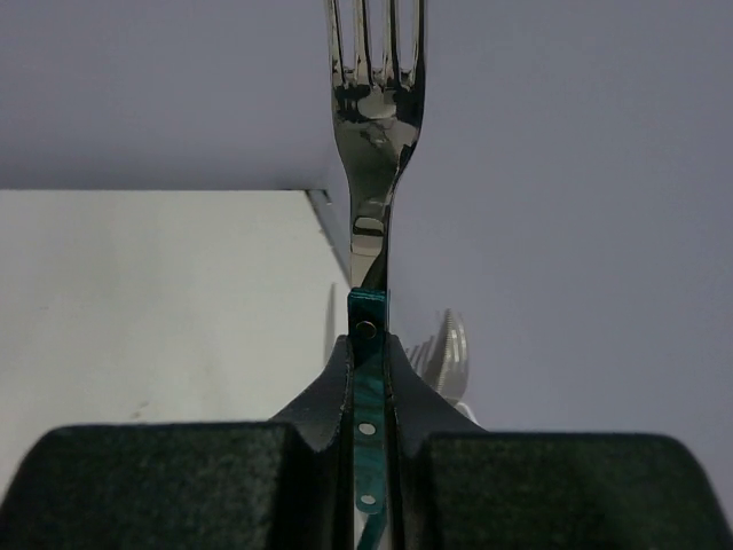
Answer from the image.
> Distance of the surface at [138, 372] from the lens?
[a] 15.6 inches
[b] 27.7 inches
a
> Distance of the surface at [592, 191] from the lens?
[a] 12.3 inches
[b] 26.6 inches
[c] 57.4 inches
a
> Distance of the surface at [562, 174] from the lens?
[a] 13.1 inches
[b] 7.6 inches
a
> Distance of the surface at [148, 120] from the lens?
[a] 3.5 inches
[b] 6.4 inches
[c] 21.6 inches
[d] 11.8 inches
c
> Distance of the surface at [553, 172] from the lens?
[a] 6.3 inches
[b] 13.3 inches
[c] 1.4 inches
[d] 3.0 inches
b
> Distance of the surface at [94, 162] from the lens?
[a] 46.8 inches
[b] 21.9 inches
b
